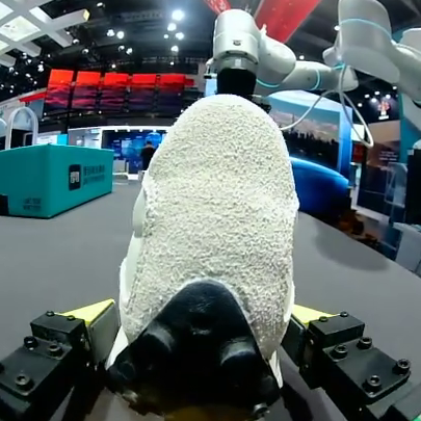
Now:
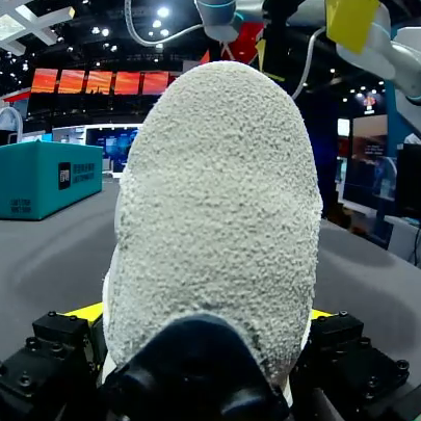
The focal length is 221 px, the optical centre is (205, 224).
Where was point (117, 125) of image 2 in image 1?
[133, 127]
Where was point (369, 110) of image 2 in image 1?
[383, 115]
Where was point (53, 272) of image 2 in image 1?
[56, 265]
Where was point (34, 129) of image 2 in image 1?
[50, 129]
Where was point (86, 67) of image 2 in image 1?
[102, 68]
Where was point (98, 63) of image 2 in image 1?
[113, 66]
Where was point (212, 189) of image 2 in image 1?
moved
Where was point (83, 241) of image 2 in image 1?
[87, 239]
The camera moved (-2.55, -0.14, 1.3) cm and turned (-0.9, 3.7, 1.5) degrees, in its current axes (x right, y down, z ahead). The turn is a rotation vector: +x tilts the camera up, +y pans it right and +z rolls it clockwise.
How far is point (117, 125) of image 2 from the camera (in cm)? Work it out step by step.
Same point in image 1: (133, 127)
Lens distortion: too large to triangulate
Depth by eye ≈ 508.1 cm
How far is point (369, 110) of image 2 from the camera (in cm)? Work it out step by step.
Same point in image 1: (383, 115)
Lens distortion: too large to triangulate
Depth by eye ≈ 328.3 cm
